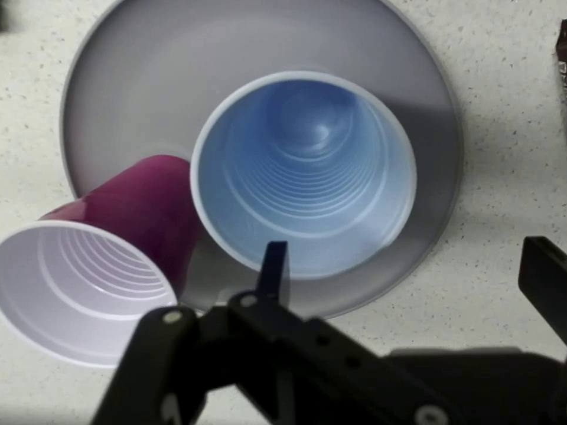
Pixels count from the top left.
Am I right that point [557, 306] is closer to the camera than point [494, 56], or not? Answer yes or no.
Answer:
yes
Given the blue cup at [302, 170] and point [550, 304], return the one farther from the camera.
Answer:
the blue cup at [302, 170]
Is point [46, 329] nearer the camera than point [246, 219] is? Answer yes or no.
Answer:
no
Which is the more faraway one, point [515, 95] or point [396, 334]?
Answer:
point [396, 334]
